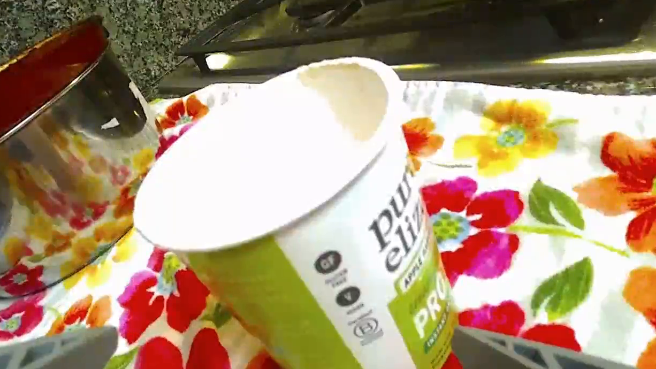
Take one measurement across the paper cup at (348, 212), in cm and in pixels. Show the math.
Actual size: about 6.6 cm
Edges: (241, 323), (407, 153)
Size in pixels = sqrt((407 - 241)^2 + (323 - 153)^2) = 238 px
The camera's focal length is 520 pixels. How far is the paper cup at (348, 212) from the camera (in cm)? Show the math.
Distance from the camera = focal length * actual size / size in pixels = 520 * 6.6 / 238 = 14.4 cm
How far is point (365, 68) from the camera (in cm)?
15.7
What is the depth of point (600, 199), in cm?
19.5
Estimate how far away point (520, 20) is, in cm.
32.1
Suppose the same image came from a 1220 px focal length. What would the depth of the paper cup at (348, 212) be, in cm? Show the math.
Distance from the camera = focal length * actual size / size in pixels = 1220 * 6.6 / 238 = 33.8 cm
